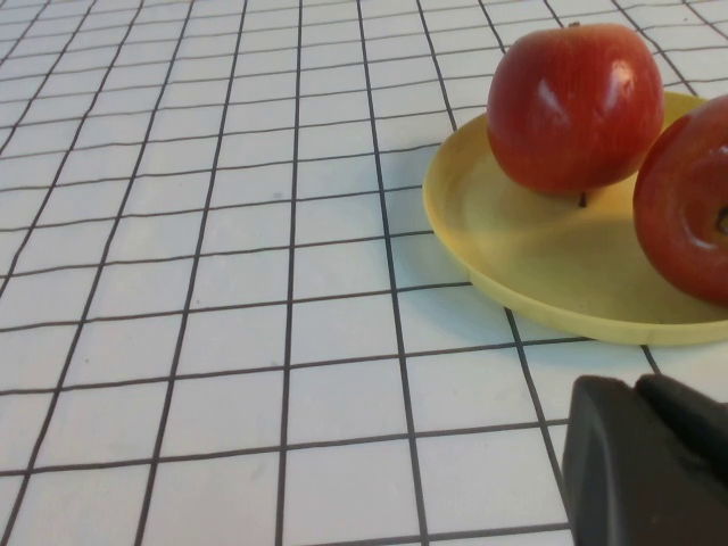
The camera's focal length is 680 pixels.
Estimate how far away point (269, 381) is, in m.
0.283
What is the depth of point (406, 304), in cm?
30.6
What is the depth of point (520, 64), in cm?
31.4
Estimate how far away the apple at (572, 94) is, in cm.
30.4
